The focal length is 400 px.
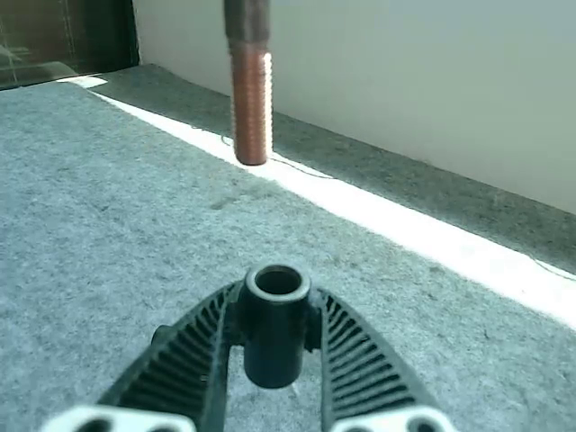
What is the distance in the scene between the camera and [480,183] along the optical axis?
43.6cm

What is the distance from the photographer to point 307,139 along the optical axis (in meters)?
0.497

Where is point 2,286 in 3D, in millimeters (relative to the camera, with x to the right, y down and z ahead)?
(-193, 46, 264)

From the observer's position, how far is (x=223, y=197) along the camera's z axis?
37.3 centimetres

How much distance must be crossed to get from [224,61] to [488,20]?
0.360m

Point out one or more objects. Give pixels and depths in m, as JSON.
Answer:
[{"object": "sleeve", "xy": [274, 325], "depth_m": 0.111}]

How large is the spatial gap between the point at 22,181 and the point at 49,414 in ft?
0.826

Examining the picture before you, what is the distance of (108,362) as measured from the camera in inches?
8.88

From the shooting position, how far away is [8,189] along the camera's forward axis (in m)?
0.359

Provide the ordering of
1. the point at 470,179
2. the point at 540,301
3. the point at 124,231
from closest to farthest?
the point at 540,301 < the point at 124,231 < the point at 470,179

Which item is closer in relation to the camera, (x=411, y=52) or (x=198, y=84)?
(x=411, y=52)

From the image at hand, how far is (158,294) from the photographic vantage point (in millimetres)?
269

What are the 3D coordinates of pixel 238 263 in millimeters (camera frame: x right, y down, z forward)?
(-45, 35, 300)

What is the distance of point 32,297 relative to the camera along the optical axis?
0.849ft

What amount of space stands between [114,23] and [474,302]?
0.671 metres

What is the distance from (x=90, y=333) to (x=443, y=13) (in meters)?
0.406

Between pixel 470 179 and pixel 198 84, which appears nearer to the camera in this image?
pixel 470 179

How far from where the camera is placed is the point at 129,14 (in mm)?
665
